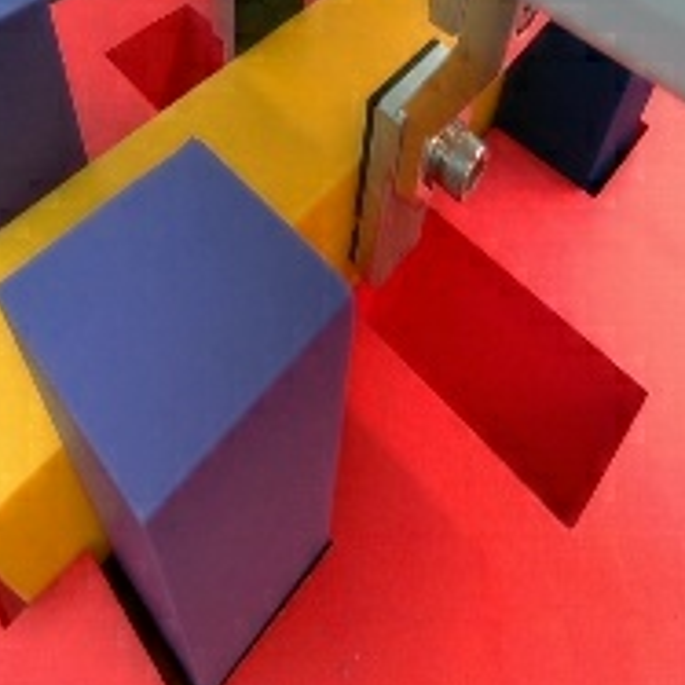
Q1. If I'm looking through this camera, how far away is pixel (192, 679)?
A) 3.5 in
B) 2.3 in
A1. A

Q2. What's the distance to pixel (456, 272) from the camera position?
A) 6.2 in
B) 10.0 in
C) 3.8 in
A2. A

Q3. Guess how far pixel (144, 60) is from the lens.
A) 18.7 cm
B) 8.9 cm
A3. A

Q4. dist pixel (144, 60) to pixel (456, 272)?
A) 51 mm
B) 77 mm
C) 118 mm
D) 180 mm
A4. C

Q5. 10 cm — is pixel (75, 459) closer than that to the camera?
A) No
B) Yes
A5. B

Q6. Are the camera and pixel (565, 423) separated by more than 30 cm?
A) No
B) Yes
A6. A

